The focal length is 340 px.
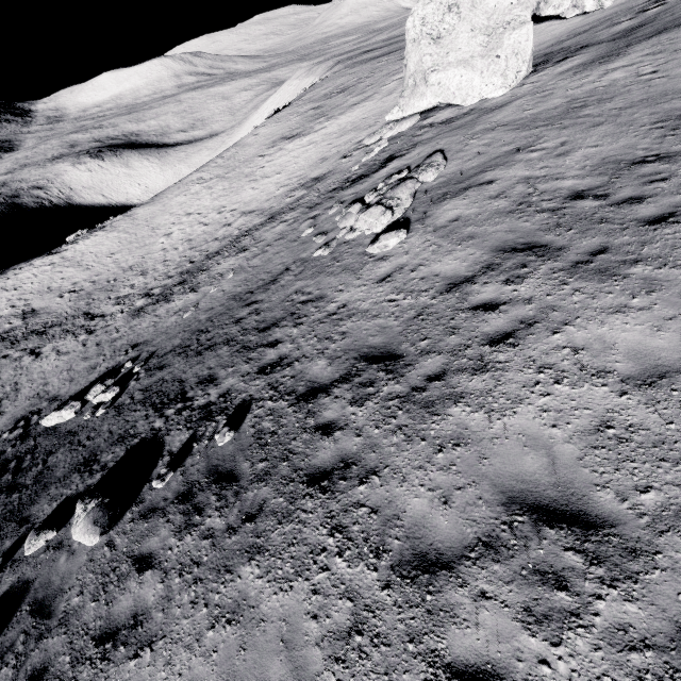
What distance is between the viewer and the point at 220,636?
4.74 m

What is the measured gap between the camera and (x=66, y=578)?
695 centimetres

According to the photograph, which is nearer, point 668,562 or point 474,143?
point 668,562

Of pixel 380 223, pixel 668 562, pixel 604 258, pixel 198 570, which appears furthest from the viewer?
pixel 380 223

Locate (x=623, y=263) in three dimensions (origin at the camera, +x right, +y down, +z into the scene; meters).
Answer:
(5.26, -1.44, 6.34)

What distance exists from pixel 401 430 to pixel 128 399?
11137 millimetres

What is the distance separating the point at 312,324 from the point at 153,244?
1194 inches

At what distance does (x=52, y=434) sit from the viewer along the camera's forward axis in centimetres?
1352

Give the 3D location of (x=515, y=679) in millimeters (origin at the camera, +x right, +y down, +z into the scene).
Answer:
(1712, 3314, 3330)

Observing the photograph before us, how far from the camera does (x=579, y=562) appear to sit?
12.3 ft

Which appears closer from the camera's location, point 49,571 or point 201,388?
point 49,571

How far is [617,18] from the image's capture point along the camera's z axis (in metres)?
17.3

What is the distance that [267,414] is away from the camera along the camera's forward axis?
795 cm

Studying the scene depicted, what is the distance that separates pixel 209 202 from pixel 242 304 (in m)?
25.0

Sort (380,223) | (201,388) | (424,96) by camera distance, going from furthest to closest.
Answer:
1. (424,96)
2. (380,223)
3. (201,388)

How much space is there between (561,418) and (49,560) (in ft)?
35.4

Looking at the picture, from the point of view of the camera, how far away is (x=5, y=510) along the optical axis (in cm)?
1042

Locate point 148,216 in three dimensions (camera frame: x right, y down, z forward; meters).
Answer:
(-21.75, -14.04, 38.56)

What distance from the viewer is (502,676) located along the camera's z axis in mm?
3381

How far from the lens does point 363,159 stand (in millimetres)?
20172

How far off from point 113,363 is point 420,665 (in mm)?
18278

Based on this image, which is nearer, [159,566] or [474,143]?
[159,566]

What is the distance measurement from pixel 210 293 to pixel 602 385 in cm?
1704
